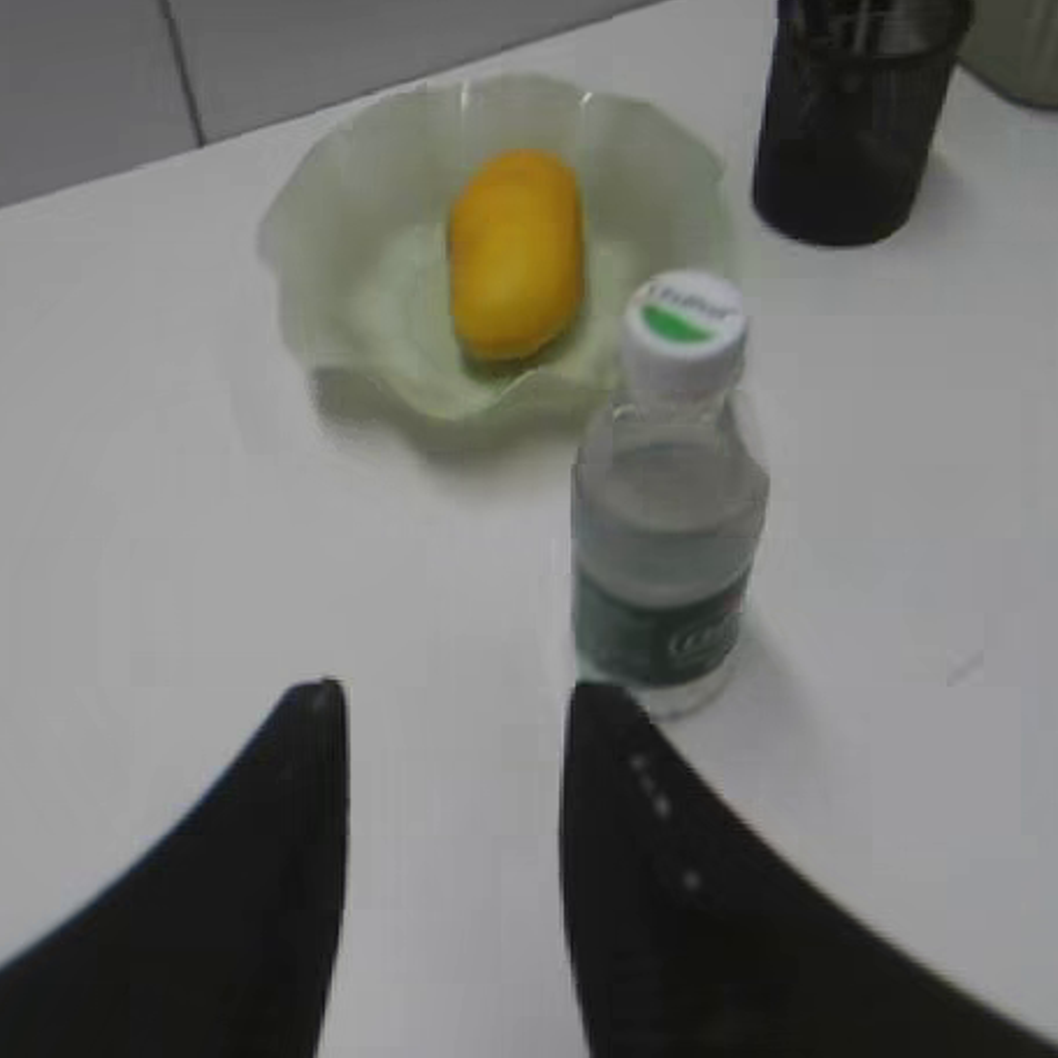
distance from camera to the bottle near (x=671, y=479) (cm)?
31.6 centimetres.
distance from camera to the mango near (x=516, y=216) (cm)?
50.6 centimetres.
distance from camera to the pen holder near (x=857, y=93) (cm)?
48.8 centimetres.
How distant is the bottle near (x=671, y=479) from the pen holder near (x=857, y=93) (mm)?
261 millimetres.
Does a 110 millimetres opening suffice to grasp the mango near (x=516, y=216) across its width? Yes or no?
Yes.
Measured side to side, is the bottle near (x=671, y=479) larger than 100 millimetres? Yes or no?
No.
